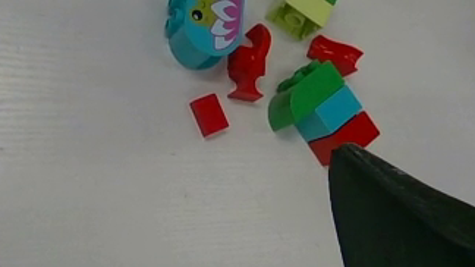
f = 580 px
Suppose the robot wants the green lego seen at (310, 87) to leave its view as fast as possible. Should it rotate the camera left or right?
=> Left
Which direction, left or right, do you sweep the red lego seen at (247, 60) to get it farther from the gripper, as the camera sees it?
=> Right
